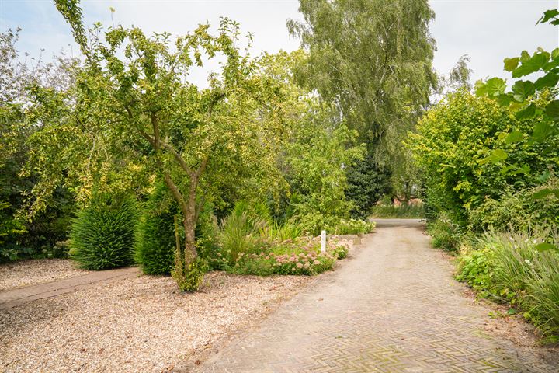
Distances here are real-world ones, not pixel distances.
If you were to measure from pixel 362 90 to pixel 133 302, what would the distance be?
18.0 meters

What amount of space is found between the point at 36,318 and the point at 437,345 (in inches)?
234

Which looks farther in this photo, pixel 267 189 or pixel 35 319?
pixel 267 189

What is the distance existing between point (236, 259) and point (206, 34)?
5523mm

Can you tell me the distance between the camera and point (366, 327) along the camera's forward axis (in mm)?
5152

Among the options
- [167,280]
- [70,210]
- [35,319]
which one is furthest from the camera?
[70,210]

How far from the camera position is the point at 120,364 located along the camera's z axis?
4047mm

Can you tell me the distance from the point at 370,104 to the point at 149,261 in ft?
53.1

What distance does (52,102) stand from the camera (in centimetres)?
535

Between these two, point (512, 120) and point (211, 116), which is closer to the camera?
point (211, 116)

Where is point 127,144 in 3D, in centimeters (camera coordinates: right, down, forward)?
(-296, -81, 700)

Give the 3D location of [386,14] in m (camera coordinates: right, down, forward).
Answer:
(6.06, -9.76, 20.36)

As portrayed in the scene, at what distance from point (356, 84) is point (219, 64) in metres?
15.1

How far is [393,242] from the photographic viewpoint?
15.2 metres

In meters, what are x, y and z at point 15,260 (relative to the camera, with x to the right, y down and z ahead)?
(-8.32, 2.34, 11.31)

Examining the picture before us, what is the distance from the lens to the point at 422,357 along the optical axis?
410 cm

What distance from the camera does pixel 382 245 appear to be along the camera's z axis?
14.3 m

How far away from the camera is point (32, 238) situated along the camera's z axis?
1219cm

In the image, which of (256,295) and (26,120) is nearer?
(26,120)

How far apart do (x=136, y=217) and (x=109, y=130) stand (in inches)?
198

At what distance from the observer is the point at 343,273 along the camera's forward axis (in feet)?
30.1

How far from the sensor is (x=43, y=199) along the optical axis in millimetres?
5539

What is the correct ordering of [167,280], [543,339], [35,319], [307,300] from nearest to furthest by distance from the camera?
[543,339] → [35,319] → [307,300] → [167,280]
